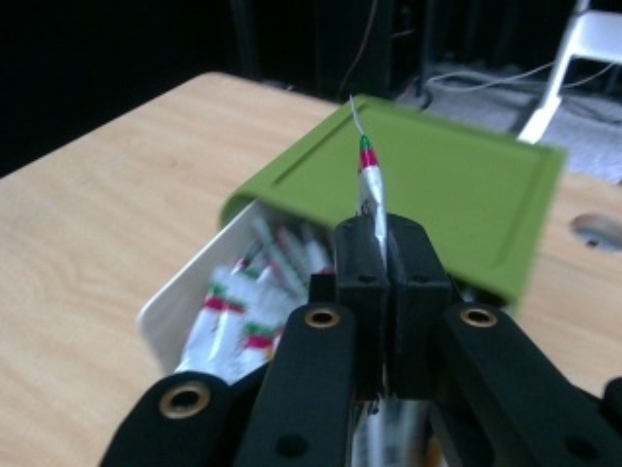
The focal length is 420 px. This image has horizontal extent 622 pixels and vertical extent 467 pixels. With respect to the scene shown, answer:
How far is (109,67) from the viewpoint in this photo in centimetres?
102.2

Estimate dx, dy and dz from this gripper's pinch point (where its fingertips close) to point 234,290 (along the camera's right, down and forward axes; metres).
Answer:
(-0.053, 0.022, 0.100)

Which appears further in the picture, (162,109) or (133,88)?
(133,88)

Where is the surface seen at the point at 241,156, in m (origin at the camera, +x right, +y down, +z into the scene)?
(-0.077, -0.086, 0.480)

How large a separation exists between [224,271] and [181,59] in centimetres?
118.3

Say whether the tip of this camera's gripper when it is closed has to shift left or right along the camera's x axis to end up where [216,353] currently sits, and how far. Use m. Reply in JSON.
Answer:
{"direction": "left", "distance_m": 0.059}

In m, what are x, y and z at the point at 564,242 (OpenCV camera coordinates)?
(0.220, 0.008, 0.353)

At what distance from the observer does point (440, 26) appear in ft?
6.34

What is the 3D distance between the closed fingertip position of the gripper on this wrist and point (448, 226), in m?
0.09

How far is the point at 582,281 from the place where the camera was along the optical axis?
32.2cm

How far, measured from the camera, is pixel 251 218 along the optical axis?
0.738ft

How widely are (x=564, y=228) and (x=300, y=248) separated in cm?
26.6

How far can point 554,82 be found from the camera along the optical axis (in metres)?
1.61

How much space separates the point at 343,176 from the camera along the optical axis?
8.89 inches

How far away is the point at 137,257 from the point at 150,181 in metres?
0.11

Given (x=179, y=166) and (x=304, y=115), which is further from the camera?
(x=304, y=115)

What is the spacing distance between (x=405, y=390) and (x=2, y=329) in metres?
0.35

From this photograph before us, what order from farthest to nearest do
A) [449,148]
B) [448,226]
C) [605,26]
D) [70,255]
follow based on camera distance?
1. [605,26]
2. [70,255]
3. [449,148]
4. [448,226]

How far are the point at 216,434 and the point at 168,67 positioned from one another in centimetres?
129.1

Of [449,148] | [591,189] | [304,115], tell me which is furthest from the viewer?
[304,115]

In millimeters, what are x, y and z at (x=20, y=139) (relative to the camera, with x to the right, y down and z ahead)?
(-583, -190, 876)

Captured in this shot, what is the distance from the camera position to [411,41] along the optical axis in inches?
67.65

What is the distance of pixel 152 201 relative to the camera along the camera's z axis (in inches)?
16.84

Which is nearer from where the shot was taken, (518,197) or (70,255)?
(518,197)

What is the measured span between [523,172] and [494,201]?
34 millimetres

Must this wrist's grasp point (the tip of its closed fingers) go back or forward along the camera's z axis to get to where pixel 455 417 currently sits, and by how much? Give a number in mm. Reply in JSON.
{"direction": "back", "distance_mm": 41}

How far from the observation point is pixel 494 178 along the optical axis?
218 millimetres
